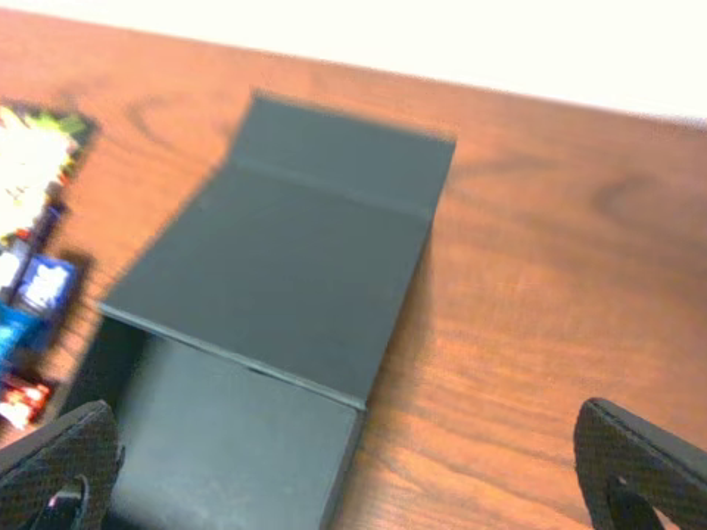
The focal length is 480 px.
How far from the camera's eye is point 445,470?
0.353m

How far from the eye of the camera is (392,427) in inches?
14.37

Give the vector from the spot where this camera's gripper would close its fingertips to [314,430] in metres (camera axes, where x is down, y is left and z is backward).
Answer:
(0.093, 0.027, -0.273)

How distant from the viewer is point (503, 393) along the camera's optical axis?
36.4cm

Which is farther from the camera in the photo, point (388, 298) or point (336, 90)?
point (336, 90)

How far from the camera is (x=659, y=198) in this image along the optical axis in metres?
0.395

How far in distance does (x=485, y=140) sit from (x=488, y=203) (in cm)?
6.1

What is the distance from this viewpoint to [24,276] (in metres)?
0.413

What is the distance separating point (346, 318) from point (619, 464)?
0.262 meters

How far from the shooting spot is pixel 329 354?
0.317 m

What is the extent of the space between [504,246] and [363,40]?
0.242 m

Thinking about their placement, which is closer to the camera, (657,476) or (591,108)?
(657,476)

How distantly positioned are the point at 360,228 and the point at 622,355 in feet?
0.728

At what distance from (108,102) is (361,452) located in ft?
1.368

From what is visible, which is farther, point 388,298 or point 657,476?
point 388,298

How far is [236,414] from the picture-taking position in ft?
1.238

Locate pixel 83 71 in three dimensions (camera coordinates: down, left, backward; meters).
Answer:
(-0.205, 0.285, -0.491)

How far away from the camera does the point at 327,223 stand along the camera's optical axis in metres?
0.396

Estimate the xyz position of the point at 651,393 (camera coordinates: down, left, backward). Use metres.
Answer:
(0.094, -0.218, -0.355)

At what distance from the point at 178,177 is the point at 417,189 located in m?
0.222

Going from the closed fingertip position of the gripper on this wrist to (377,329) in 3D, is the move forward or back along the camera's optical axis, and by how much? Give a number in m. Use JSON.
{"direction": "forward", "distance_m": 0.239}

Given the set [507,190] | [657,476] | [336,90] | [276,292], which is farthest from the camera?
[336,90]

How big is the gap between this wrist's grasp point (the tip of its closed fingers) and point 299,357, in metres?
0.222

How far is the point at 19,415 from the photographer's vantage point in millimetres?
378

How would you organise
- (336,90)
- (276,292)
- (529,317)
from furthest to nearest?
(336,90) > (529,317) > (276,292)

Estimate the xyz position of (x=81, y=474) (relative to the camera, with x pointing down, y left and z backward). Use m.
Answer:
(0.038, 0.049, -0.084)

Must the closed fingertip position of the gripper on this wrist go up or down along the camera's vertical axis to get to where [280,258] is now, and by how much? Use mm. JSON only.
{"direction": "up", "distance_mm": 39}
